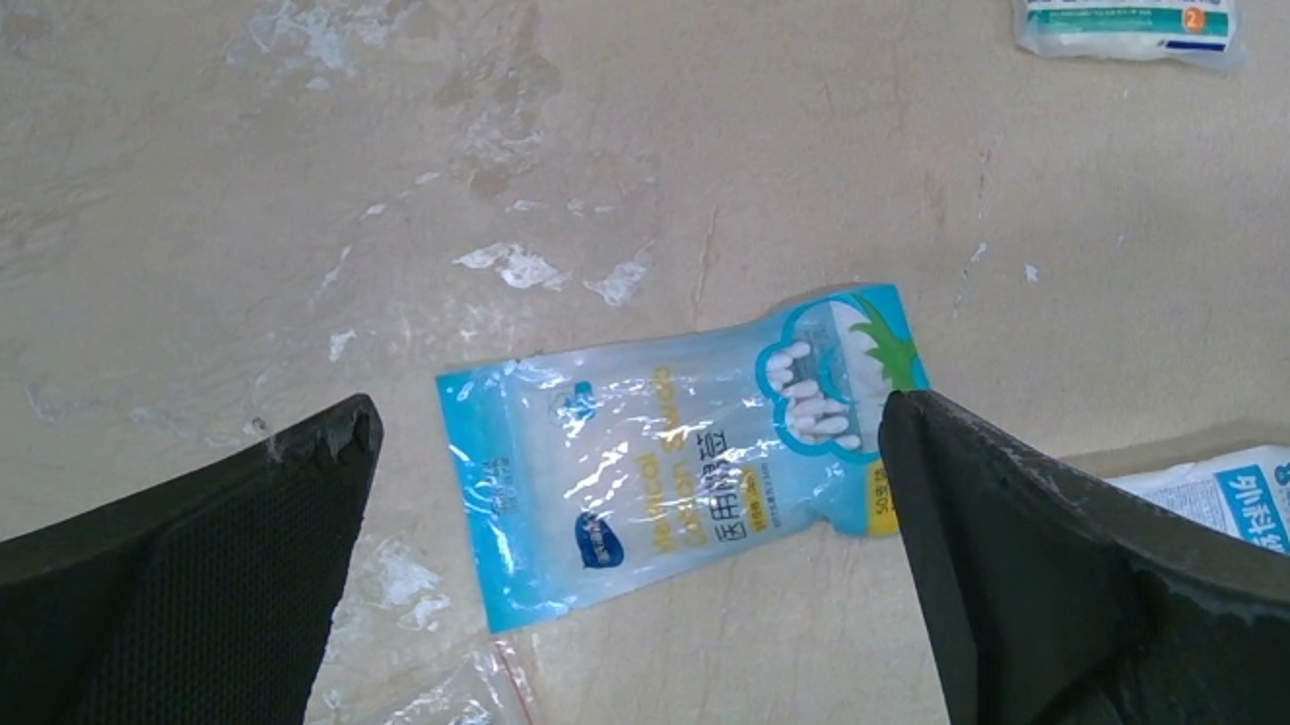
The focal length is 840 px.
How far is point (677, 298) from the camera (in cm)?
31.4
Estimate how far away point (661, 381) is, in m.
0.301
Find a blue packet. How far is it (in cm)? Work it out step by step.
Location: (651, 451)
Edges: (671, 336), (720, 558)
Apparent span = √((720 − 671)² + (558 − 336)²) = 227 px
Actual span ≈ 8.1 cm
Distance = focal length × actual span / apparent span = 840 × 8.1 / 227 = 30.0 cm
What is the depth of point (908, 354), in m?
0.307
